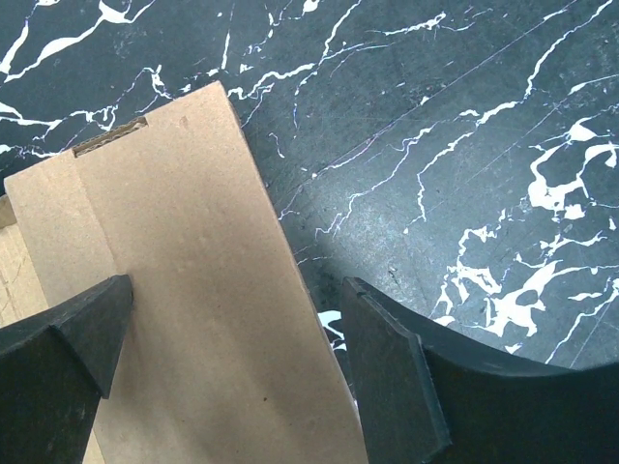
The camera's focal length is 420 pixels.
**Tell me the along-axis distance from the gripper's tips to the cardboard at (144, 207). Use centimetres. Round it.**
2 cm from the fingertips.

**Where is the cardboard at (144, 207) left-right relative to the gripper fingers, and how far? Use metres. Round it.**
Estimate: 0.03 m left.

